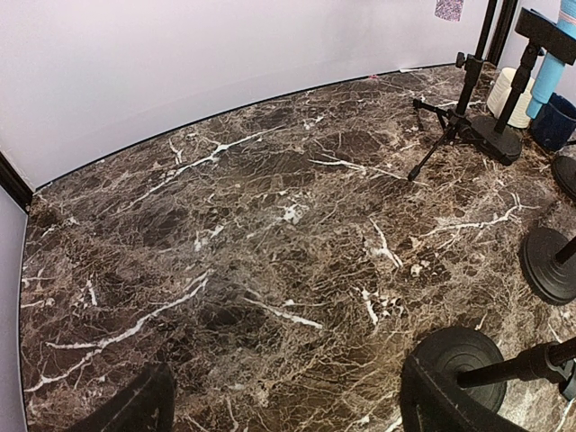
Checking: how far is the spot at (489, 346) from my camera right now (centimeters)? 24.1 cm
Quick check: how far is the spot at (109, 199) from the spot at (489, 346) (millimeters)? 515 mm
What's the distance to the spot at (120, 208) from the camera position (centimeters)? 39.6 cm
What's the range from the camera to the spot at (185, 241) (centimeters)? 35.7 cm
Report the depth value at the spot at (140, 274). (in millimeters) 335 mm
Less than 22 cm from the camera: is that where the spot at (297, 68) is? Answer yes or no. no
